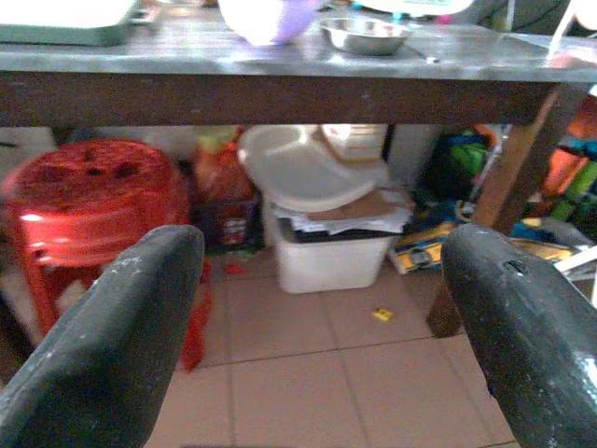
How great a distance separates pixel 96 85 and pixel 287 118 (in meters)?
0.248

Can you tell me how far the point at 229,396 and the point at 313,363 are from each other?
0.215 meters

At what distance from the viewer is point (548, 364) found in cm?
6.0

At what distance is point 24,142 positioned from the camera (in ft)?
3.337

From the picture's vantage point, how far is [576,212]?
1.145 m

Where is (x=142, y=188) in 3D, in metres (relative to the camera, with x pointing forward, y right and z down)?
(0.670, -0.286, -0.061)

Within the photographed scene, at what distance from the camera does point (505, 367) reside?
0.229 feet

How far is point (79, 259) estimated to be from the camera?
0.627 meters

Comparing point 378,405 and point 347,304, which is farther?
point 347,304

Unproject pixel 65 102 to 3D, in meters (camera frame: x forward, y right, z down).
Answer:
(0.464, -0.294, -0.148)

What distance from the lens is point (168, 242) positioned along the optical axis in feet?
0.268

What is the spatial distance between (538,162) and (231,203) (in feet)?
2.491

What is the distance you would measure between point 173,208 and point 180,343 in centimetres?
66.1

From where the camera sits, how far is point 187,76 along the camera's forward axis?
0.474 m

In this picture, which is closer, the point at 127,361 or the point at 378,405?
the point at 127,361

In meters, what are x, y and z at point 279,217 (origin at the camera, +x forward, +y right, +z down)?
(0.977, -0.062, -0.014)

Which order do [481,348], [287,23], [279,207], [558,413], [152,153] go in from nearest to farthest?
1. [558,413]
2. [481,348]
3. [287,23]
4. [152,153]
5. [279,207]

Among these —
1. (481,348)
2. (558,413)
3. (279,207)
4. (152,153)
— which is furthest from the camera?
(279,207)

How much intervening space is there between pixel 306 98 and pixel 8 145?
922mm

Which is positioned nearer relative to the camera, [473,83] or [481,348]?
[481,348]

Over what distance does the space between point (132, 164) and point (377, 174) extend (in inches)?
26.82

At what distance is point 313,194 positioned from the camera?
3.269 ft

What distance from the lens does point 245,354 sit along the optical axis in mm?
940
